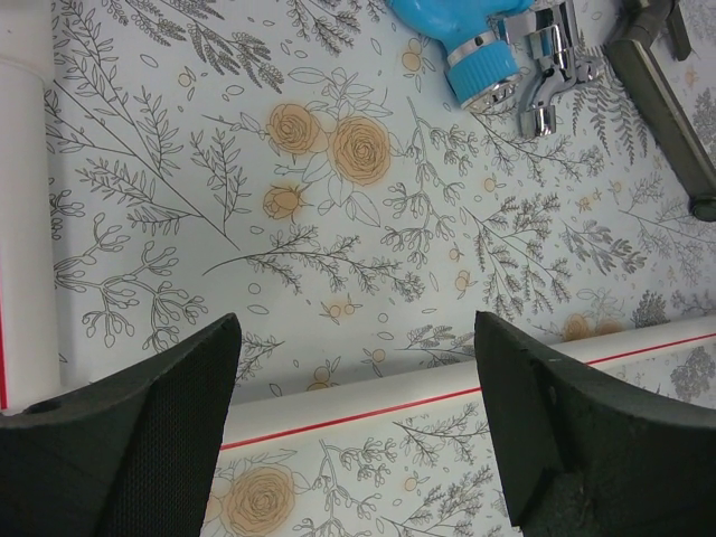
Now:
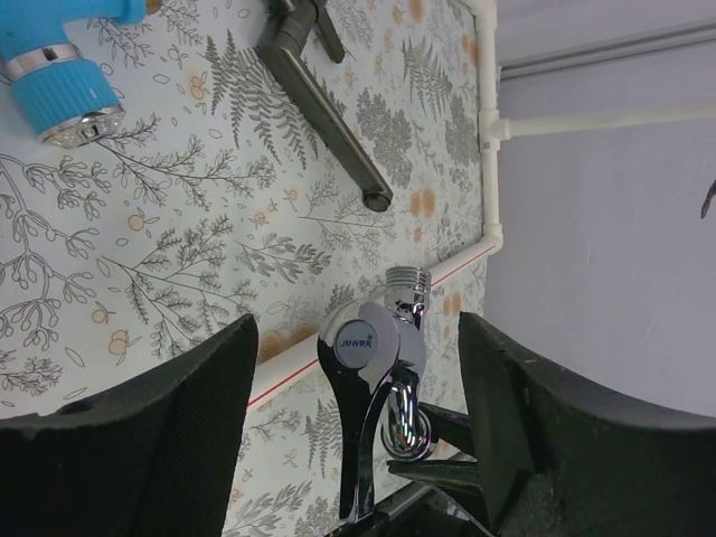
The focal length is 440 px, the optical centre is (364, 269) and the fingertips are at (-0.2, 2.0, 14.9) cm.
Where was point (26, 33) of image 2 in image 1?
[468, 26]
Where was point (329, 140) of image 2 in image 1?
[661, 137]
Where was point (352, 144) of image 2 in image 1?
[691, 141]
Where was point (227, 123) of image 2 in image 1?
[569, 112]
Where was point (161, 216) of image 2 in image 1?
[507, 183]
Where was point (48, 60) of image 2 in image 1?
[477, 46]
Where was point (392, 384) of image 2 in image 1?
out of view
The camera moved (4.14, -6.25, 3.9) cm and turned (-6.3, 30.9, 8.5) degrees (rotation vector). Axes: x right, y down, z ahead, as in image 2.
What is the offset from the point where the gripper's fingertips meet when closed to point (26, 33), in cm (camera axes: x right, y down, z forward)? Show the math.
In image 1: (468, 26)
Lens distortion: small
Without the rotation = (468, 26) rotated by (6.3, -30.9, -8.5) degrees = (177, -51)
Parallax in x = 177 - 26 = 151 px
Pixels from centre = 177 - 364 = -187 px
Depth = (focal length * move right - pixels from centre * move ahead) / parallax = (440 * 4.14 - (-187) * 3.9) / 151 = (1821.6 - (-729.3)) / 151 = 2550.9 / 151 = 16.9 cm
Right of the camera ≈ -13.2 cm
Down from the camera ≈ -9.2 cm
Offset = (right, down, depth) - fingertips = (-13.2, -9.2, 16.9) - (-0.2, 2.0, 14.9) = (-13.0, -11.2, 2.0) cm
Between the fingers? no
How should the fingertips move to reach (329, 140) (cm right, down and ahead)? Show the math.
In image 1: (661, 137)
Lens distortion: small
Without the rotation = (661, 137) rotated by (6.3, -30.9, -8.5) degrees = (372, 87)
Parallax in y = 87 - 140 = -53 px
Pixels from centre = 87 - 269 = -182 px
Depth = (focal length * move down - pixels from centre * move ahead) / parallax = (440 * (-6.25) - (-182) * 3.9) / (-53) = (-2750 - (-709.8)) / (-53) = -2040.2 / (-53) = 38.5 cm
Right of the camera = (x - centre x) * depth / focal length = (329 - 364) * 38.5 / 440 = -3.1 cm
Down from the camera = (y - centre y) * depth / focal length = (140 - 269) * 38.5 / 440 = -11.3 cm
Offset = (right, down, depth) - fingertips = (-3.1, -11.3, 38.5) - (-0.2, 2.0, 14.9) = (-2.9, -13.3, 23.6) cm
Between the fingers? no
